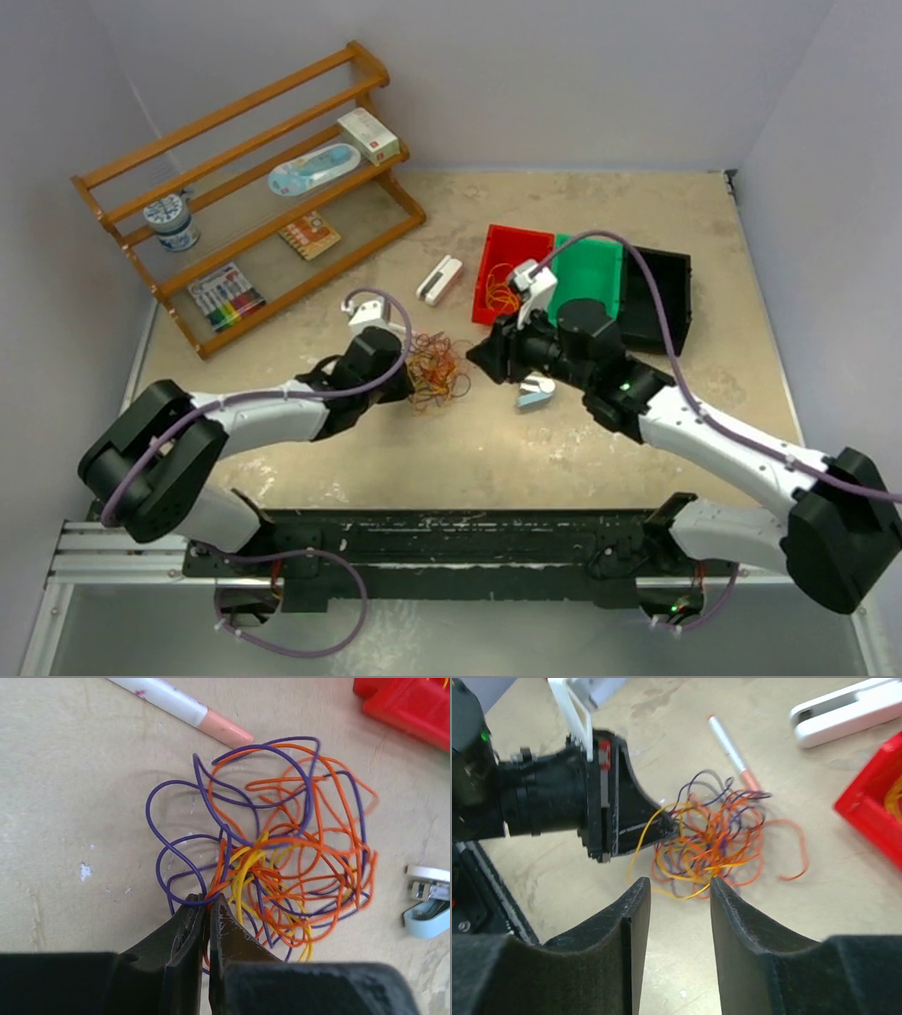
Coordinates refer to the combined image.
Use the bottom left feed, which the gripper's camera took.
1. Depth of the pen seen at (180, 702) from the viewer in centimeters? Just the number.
15.1
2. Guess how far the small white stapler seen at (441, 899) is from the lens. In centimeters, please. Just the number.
23.8
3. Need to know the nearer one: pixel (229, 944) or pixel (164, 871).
pixel (229, 944)
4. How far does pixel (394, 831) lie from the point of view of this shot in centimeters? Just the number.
23.7
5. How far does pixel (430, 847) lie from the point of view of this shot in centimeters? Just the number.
25.7
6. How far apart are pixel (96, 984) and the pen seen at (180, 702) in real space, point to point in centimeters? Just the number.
14.8
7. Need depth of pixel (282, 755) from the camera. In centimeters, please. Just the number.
17.2
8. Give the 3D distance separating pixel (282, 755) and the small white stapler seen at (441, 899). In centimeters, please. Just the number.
18.0
